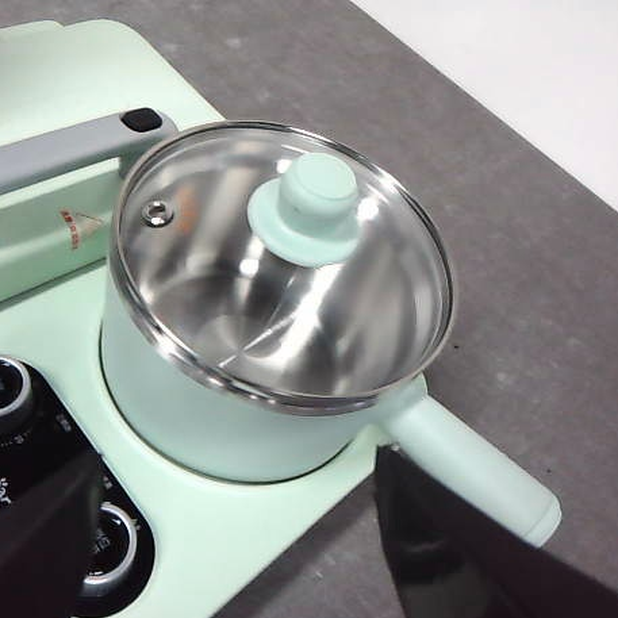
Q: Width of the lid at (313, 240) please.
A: ~6.0 in.
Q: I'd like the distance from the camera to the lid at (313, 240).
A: ~9.7 in.
